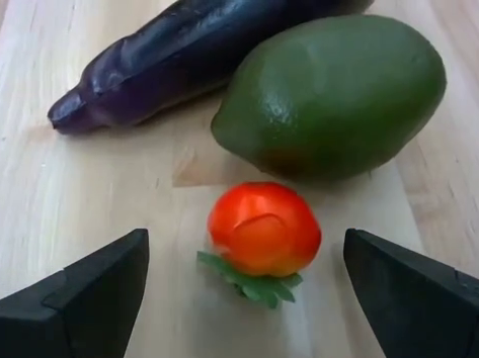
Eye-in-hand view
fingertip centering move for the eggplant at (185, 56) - Left 0.022 metres; up 0.059 metres.
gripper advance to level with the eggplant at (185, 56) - 0.035 metres.
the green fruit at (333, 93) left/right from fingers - Right 0.022 metres.
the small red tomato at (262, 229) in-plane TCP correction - Right 0.002 metres; up 0.014 metres.
